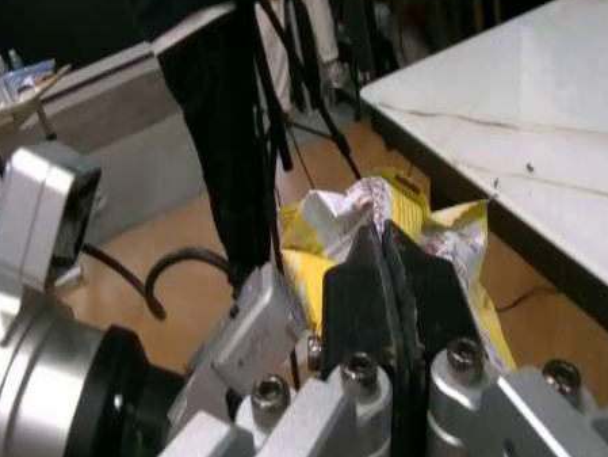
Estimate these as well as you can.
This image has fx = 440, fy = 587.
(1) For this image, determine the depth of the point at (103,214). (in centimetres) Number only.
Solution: 302.7
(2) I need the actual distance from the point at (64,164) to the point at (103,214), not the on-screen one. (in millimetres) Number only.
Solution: 3089
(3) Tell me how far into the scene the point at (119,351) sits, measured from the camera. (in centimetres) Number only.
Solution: 21.6
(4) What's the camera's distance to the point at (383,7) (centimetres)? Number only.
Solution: 220.3
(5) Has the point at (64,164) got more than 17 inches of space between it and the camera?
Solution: no
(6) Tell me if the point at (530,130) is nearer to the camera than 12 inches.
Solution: no
